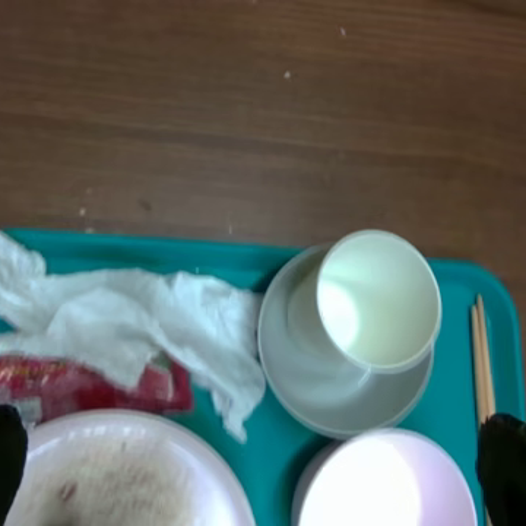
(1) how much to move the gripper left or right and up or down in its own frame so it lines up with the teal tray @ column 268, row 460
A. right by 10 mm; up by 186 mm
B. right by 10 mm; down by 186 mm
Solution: B. right by 10 mm; down by 186 mm
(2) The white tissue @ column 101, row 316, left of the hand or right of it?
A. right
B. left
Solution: B. left
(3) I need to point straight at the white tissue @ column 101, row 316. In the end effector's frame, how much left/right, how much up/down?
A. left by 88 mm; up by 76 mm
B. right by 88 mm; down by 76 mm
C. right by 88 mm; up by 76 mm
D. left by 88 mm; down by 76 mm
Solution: D. left by 88 mm; down by 76 mm
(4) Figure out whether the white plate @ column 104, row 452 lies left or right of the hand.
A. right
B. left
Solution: B. left
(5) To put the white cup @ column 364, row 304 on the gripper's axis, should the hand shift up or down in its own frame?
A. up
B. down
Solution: B. down
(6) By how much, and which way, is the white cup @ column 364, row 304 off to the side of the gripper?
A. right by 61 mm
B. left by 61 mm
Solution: A. right by 61 mm
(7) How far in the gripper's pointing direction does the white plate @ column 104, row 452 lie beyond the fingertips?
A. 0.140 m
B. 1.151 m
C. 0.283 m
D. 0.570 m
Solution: A. 0.140 m
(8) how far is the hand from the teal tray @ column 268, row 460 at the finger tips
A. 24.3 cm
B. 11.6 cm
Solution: A. 24.3 cm
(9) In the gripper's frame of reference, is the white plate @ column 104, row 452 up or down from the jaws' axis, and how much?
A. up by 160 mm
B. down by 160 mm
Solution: B. down by 160 mm
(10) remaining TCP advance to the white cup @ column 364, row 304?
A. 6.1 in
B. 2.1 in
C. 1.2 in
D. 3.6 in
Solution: A. 6.1 in
